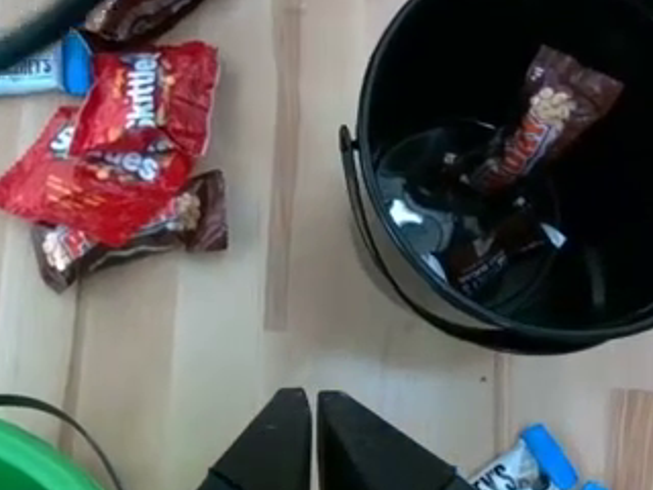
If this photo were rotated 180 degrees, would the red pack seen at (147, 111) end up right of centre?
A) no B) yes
B
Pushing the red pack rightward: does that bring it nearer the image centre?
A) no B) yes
B
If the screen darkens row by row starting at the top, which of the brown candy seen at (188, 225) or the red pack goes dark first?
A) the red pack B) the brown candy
A
